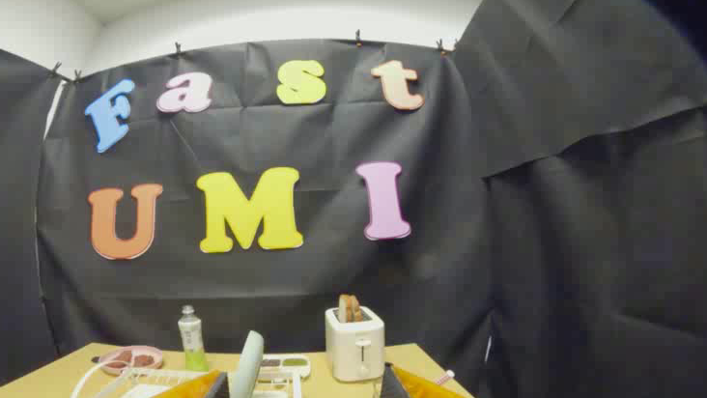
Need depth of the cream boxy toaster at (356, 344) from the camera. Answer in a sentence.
The cream boxy toaster at (356, 344) is at a depth of 24.9 inches.

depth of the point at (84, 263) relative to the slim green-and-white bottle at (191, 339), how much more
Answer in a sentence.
Taking the slim green-and-white bottle at (191, 339) as the reference, the point at (84, 263) is farther away by 5.3 inches.

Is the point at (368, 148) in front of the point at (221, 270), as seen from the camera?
No.

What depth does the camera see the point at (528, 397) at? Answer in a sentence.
The distance from the camera to the point at (528, 397) is 27.0 inches.

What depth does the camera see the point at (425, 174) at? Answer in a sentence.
The range from the camera to the point at (425, 174) is 45.7 inches.

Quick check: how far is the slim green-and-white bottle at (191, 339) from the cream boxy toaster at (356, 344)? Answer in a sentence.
Measured in 3D, the distance from the slim green-and-white bottle at (191, 339) to the cream boxy toaster at (356, 344) is 16.9 inches.

